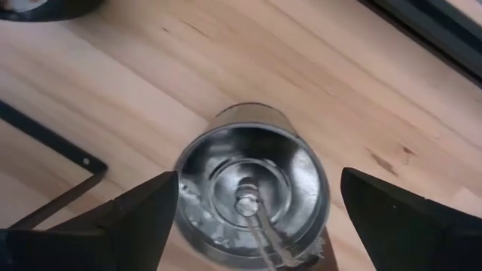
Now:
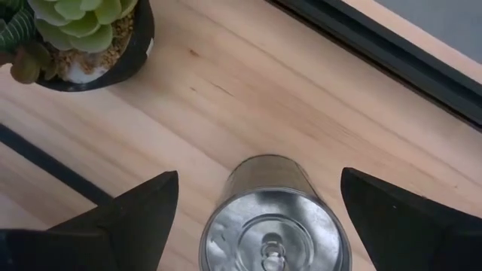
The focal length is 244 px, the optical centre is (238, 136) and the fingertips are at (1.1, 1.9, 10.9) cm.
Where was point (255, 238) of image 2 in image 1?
[230, 180]
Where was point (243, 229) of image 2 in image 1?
[216, 172]
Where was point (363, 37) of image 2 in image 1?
out of view
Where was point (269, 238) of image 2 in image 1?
[245, 181]
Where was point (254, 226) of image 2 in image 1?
[228, 168]
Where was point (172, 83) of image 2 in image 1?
[140, 22]
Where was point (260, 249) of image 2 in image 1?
[235, 191]
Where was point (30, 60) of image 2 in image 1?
out of view
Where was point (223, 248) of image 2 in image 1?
[194, 191]
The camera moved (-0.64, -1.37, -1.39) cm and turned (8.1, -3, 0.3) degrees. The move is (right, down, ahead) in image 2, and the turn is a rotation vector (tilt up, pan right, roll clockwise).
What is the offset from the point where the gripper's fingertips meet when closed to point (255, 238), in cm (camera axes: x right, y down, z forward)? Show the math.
Match in image 1: (230, 180)
Lens distortion: small
Without the rotation = (230, 180) rotated by (-8.1, 3, -0.3) degrees = (243, 217)
Shift in y = 217 - 238 = -21 px
Pixels from centre = 217 - 136 = 81 px
Depth = (focal length * move down - pixels from centre * move ahead) / shift = (244 * (-1.37) - 81 * (-1.39)) / (-21) = (-334.28 - (-112.59)) / (-21) = -221.69 / (-21) = 10.6 cm
Right of the camera = (x - centre x) * depth / focal length = (255 - 238) * 10.6 / 244 = 0.7 cm
Down from the camera = (y - centre y) * depth / focal length = (238 - 136) * 10.6 / 244 = 4.4 cm
From the fingertips = (right, down, depth) - fingertips = (0.7, 4.4, 10.6) - (1.1, 1.9, 10.9) = (-0.4, 2.5, -0.3) cm
If I closed now, would that point be between the fingertips? no
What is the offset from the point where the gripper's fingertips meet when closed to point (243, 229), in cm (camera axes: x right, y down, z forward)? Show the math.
Match in image 1: (216, 172)
Lens distortion: small
Without the rotation = (216, 172) rotated by (-8.1, 3, -0.3) degrees = (229, 208)
Shift in y = 208 - 229 = -21 px
Pixels from centre = 208 - 136 = 72 px
Depth = (focal length * move down - pixels from centre * move ahead) / shift = (244 * (-1.37) - 72 * (-1.39)) / (-21) = (-334.28 - (-100.08)) / (-21) = -234.2 / (-21) = 11.2 cm
Right of the camera = (x - centre x) * depth / focal length = (243 - 238) * 11.2 / 244 = 0.2 cm
Down from the camera = (y - centre y) * depth / focal length = (229 - 136) * 11.2 / 244 = 4.3 cm
From the fingertips = (right, down, depth) - fingertips = (0.2, 4.3, 11.2) - (1.1, 1.9, 10.9) = (-0.9, 2.4, 0.3) cm
If I closed now, would that point be between the fingertips? no
